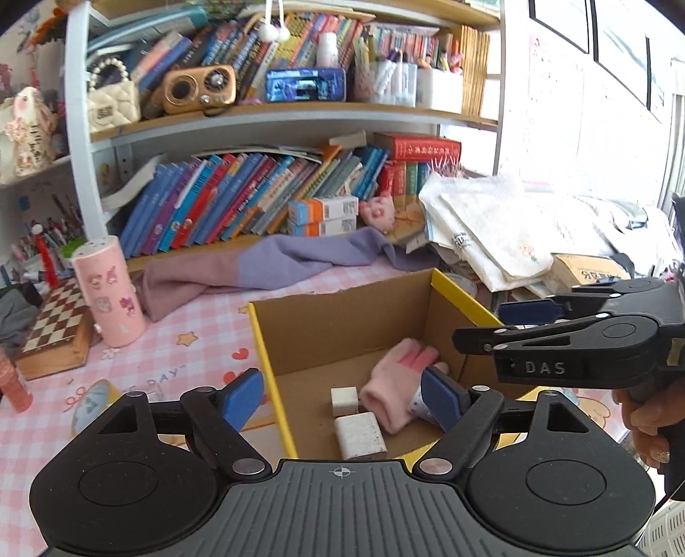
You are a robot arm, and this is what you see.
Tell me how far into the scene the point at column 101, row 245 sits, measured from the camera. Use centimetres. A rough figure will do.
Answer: approximately 37 cm
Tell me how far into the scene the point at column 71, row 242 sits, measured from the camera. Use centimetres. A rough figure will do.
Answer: approximately 55 cm
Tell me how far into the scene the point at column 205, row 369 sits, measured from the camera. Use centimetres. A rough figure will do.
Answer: approximately 40 cm
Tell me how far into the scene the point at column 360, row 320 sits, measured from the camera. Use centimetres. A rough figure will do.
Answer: approximately 40 cm
